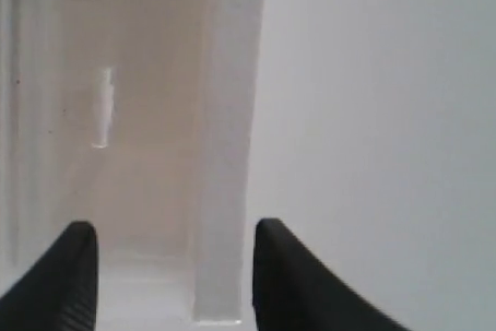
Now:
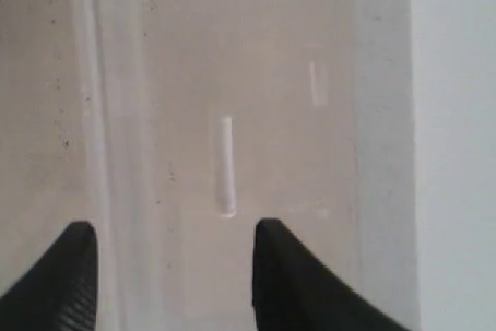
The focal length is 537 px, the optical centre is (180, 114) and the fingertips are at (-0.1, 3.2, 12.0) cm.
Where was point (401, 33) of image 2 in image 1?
[254, 19]
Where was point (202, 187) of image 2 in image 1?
[85, 123]
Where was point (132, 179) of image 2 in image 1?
[30, 111]
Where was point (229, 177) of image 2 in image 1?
[105, 116]
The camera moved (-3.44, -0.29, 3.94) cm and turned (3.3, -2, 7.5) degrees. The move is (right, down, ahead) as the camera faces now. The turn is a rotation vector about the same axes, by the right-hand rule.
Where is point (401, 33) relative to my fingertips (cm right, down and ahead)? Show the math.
In image 1: (254, 19)
Lens distortion: small
Without the rotation = (254, 19) rotated by (-3.3, 2, -7.5) degrees = (261, 40)
Disparity in x = 261 - 401 = -140 px
Pixels from centre = 261 - 180 = 81 px
Depth = (focal length · move right - pixels from centre · move ahead) / disparity = (537 · (-3.44) - 81 · 3.94) / (-140) = (-1847.28 - 319.14) / (-140) = -2166.42 / (-140) = 15.5 cm
Right of the camera = (x - centre x) · depth / focal length = (401 - 180) · 15.5 / 537 = 6.4 cm
Down from the camera = (y - centre y) · depth / focal length = (33 - 114) · 15.5 / 537 = -2.3 cm
Offset = (right, down, depth) - fingertips = (6.4, -2.3, 15.5) - (-0.1, 3.2, 12.0) = (6.5, -5.5, 3.5) cm
Is that point where the fingertips would close? no
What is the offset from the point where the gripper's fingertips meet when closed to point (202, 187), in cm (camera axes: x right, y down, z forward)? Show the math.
In image 1: (85, 123)
Lens distortion: small
Without the rotation = (85, 123) rotated by (-3.3, 2, -7.5) degrees = (108, 165)
Disparity in x = 108 - 202 = -94 px
Pixels from centre = 108 - 180 = -72 px
Depth = (focal length · move right - pixels from centre · move ahead) / disparity = (537 · (-3.44) - (-72) · 3.94) / (-94) = (-1847.28 - (-283.68)) / (-94) = -1563.6 / (-94) = 16.6 cm
Right of the camera = (x - centre x) · depth / focal length = (202 - 180) · 16.6 / 537 = 0.7 cm
Down from the camera = (y - centre y) · depth / focal length = (187 - 114) · 16.6 / 537 = 2.3 cm
Offset = (right, down, depth) - fingertips = (0.7, 2.3, 16.6) - (-0.1, 3.2, 12.0) = (0.8, -0.9, 4.6) cm
Is that point where the fingertips would close? no
